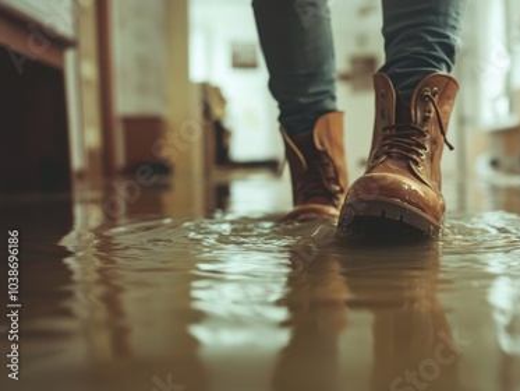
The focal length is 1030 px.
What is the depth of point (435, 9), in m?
1.220
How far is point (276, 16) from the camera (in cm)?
137.7
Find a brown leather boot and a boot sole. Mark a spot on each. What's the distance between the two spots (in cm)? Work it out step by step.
Brown leather boot: pixel (403, 159), depth ≈ 118.5 cm
Boot sole: pixel (386, 218), depth ≈ 118.6 cm
Offset across the image ≈ 7.0 cm
Depth offset = 118.6 - 118.5 = 0.1 cm
Total distance = √(offset across the image² + depth offset²) = √(7.0² + 0.1²) = 7.0 cm
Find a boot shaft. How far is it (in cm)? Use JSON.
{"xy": [418, 116], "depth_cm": 120.7}
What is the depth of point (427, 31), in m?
1.219
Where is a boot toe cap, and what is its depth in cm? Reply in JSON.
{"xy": [396, 193], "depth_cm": 112.1}
